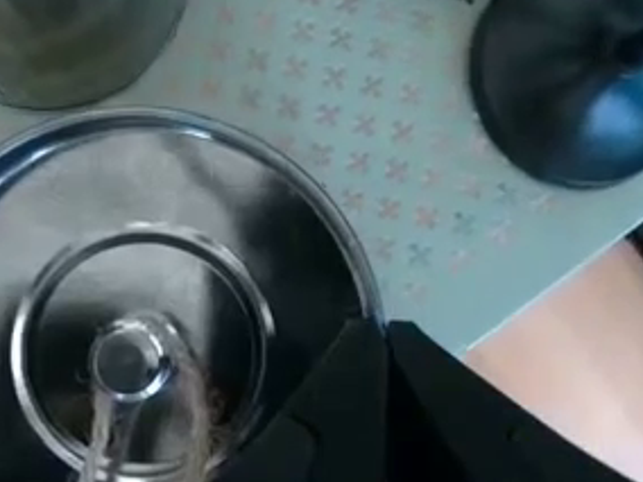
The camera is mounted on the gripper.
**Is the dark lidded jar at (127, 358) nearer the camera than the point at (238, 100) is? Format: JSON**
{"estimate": true}

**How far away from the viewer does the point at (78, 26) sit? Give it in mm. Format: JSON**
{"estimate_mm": 147}

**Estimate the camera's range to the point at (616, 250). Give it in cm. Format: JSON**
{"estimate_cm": 37.3}

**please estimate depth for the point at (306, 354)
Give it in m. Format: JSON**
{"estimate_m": 0.125}

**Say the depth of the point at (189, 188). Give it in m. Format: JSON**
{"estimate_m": 0.124}

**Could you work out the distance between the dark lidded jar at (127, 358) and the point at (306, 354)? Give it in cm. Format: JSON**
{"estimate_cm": 3.0}

